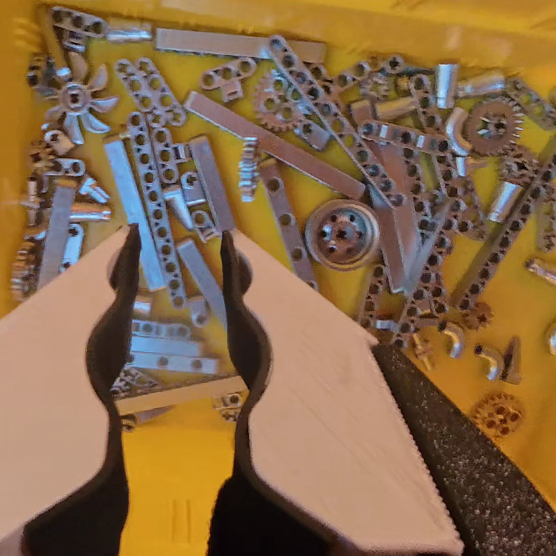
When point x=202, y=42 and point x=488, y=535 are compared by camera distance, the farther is point x=202, y=42.
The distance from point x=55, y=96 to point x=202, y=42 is 0.06 metres.
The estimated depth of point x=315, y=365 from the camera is 0.09 metres.
